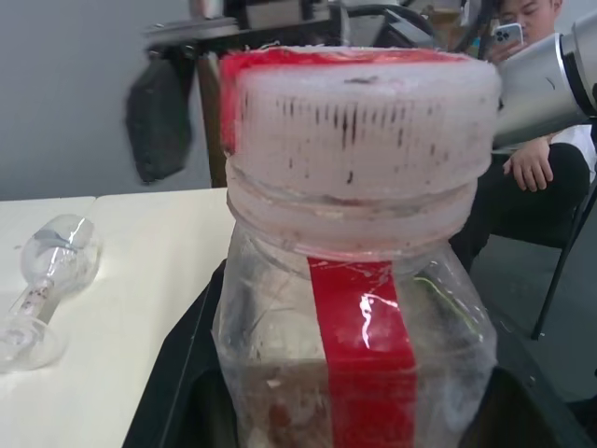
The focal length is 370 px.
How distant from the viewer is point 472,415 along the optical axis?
0.209 ft

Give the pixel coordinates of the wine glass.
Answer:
(52,276)

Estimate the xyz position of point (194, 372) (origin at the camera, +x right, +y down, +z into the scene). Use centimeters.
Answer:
(-1.7, 2.4, 6.0)

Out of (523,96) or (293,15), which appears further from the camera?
(523,96)

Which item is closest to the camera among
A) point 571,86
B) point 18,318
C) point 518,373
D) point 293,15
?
point 518,373

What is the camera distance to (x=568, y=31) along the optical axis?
245 millimetres

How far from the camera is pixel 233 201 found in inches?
2.52

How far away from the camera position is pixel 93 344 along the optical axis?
332mm

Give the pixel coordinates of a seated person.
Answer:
[537, 149]

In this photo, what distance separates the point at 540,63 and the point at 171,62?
0.251 m

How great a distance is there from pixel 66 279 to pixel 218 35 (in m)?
0.351

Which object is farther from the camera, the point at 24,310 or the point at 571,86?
the point at 24,310

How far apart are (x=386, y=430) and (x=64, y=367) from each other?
34.6 cm

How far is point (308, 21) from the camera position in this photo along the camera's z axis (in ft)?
0.489

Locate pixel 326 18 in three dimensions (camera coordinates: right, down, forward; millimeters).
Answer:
(11, -86, 152)

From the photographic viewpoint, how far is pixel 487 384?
62 millimetres

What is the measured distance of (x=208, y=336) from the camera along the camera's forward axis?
65mm

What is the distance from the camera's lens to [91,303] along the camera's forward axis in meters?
0.379

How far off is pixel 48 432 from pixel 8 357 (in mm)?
96
